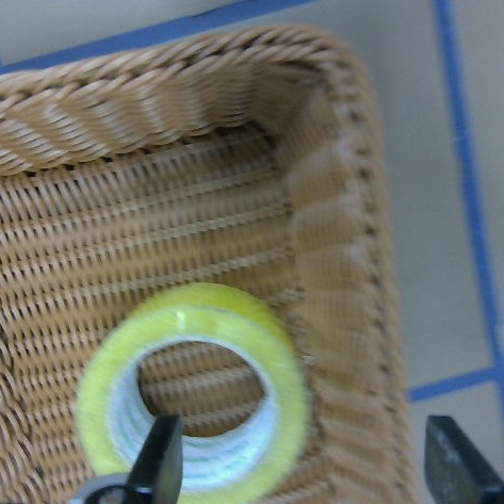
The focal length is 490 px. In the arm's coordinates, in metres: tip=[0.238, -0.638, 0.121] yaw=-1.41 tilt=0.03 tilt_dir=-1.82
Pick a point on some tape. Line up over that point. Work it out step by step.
Tape: pixel (232, 468)
Where the gripper would land: (286, 364)
Offset right in the image: about -0.028 m
Offset up in the image: about -0.059 m
Image right, in the arm's axes = (cos(yaw), sin(yaw)) = (cos(-1.41), sin(-1.41)) = (0.160, -0.987)
Image up, in the arm's axes = (-sin(yaw), cos(yaw)) = (0.987, 0.160)
Move = offset right * image right + offset up * image up = -0.028 * (0.160, -0.987) + (-0.059) * (0.987, 0.160) = (-0.063, 0.018) m
New position = tip + move = (0.238, -0.638) + (-0.063, 0.018) = (0.175, -0.620) m
Distance to move = sqrt((-0.063)^2 + 0.018^2) = 0.066 m
Lined up to begin with (within 0.02 m)? 0.066 >= 0.02, so no
